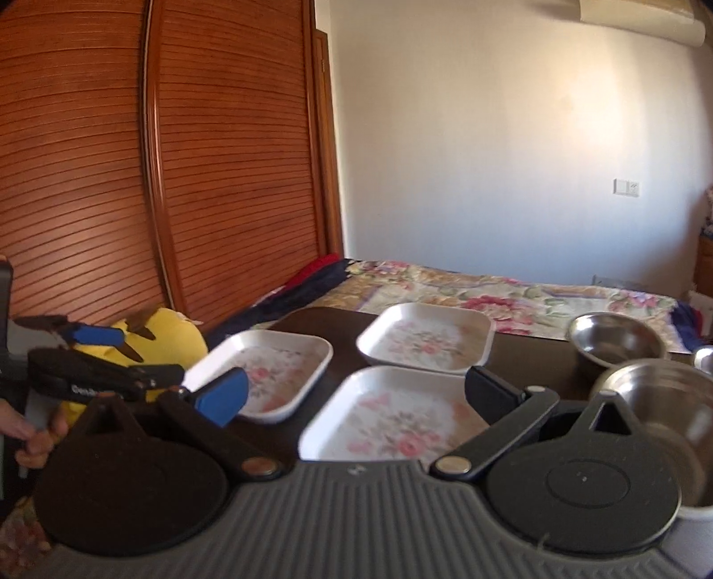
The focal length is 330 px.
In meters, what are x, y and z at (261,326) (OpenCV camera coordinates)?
(-0.268, 0.095, 0.883)

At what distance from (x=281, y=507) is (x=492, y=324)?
0.383 metres

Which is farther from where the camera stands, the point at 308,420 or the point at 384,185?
the point at 384,185

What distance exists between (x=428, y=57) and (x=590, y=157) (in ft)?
3.850

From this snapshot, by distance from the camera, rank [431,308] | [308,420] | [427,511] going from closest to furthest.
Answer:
[427,511] < [308,420] < [431,308]

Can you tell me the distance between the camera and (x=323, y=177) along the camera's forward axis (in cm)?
127.0

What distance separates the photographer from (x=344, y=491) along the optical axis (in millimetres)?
50

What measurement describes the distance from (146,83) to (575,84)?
2.056 metres

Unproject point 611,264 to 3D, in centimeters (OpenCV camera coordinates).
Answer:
(153.5, -16.7, 156.9)

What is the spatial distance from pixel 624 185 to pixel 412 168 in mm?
1375

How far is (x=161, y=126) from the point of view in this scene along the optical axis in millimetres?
658

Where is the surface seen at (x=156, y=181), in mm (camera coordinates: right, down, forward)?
(-510, -279, 685)

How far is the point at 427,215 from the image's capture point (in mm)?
2091

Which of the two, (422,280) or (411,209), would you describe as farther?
(411,209)

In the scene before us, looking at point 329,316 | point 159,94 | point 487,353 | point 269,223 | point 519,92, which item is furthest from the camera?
point 519,92

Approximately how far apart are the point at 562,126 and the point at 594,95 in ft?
1.050

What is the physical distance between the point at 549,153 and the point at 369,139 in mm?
1194

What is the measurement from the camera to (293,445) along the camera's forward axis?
0.260 metres

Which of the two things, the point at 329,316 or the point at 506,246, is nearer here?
the point at 329,316

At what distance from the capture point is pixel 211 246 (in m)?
0.882

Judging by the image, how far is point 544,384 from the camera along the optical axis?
29.5cm

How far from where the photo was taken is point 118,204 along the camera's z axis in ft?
2.069

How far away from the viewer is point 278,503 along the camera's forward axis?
0.046m
